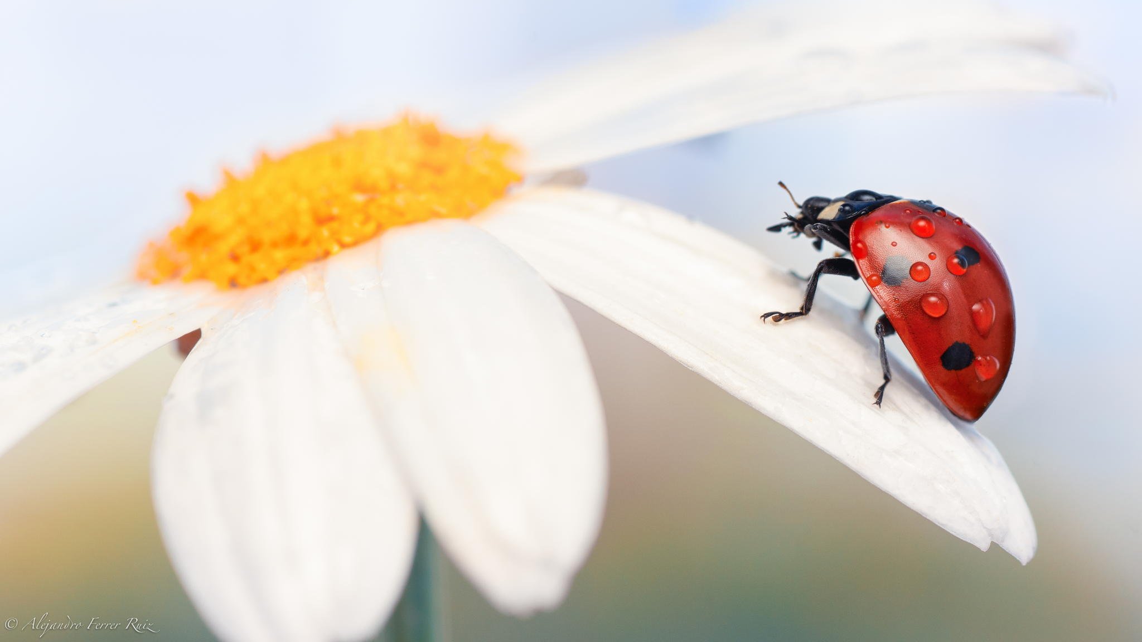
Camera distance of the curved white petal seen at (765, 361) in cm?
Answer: Roughly 2.6 centimetres
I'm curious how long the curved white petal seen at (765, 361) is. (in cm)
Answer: Roughly 1.6 centimetres
